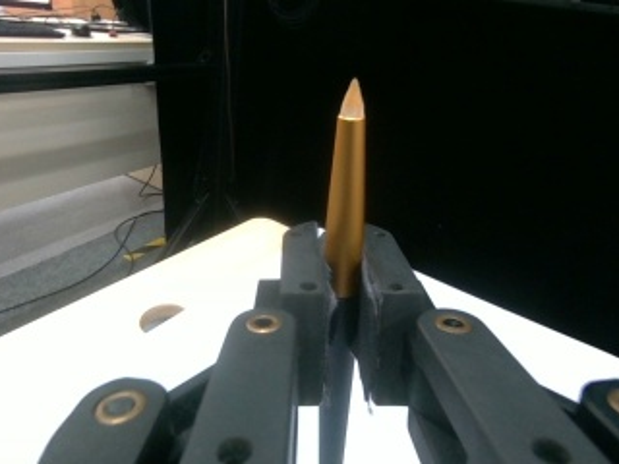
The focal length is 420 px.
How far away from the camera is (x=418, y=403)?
75mm

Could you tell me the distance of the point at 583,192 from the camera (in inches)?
34.27

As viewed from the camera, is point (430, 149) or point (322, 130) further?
point (322, 130)

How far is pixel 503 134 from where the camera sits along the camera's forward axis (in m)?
0.923

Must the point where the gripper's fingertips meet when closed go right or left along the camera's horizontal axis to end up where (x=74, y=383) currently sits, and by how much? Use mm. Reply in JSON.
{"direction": "left", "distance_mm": 190}

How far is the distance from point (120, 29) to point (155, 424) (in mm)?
1816

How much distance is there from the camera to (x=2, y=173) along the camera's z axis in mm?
1228

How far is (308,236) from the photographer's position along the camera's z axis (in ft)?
0.333

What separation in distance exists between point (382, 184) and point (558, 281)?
18.49 inches

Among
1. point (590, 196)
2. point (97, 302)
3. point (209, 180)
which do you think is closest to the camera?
point (97, 302)

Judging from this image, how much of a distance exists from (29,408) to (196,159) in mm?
1178

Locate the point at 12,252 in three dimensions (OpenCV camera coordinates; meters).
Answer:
(-1.076, 0.074, 1.473)

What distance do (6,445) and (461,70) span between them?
0.985m

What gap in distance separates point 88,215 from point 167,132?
752 millimetres

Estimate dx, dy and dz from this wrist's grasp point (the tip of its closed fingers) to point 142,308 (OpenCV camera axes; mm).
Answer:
(-174, 70, 303)

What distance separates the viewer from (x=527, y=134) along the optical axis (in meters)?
0.897

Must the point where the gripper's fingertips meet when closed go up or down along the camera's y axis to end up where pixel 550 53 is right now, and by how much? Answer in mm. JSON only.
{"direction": "up", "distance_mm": 356}

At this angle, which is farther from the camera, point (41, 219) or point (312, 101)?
point (41, 219)

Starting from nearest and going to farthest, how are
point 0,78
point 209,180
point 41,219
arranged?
1. point 0,78
2. point 209,180
3. point 41,219

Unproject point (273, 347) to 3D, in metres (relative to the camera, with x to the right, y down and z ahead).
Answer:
(-0.005, 0.017, 0.063)

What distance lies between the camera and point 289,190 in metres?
1.350

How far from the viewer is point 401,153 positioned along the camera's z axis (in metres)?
1.074

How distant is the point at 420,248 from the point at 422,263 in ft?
0.149

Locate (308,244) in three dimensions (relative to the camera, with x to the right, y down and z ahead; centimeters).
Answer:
(0.0, 0.3, 9.7)

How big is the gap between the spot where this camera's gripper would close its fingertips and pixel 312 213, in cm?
121.8

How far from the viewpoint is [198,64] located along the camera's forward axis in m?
1.196
